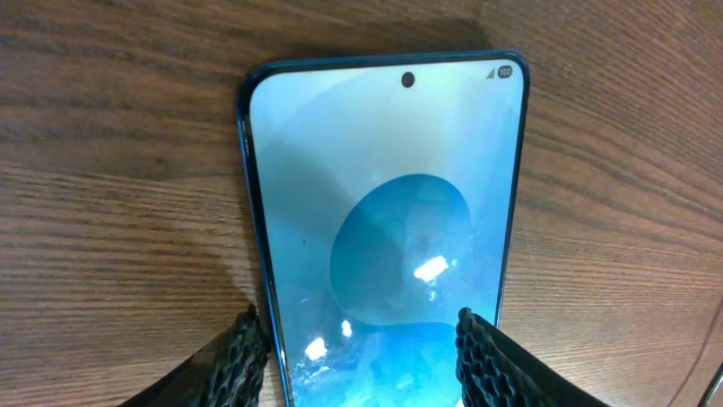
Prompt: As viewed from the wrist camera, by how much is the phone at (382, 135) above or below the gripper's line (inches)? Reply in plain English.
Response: In the tool frame, the up-or-down offset from the tool line to the phone is 1.9 inches up.

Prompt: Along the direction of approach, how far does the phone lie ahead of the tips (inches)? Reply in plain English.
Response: Projected onto the approach axis, the distance from the fingertips to the phone comes to 0.6 inches.

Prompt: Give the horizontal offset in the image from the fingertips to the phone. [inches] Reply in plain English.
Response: Seen from the wrist camera, the phone is offset from the fingertips by 0.2 inches to the right.

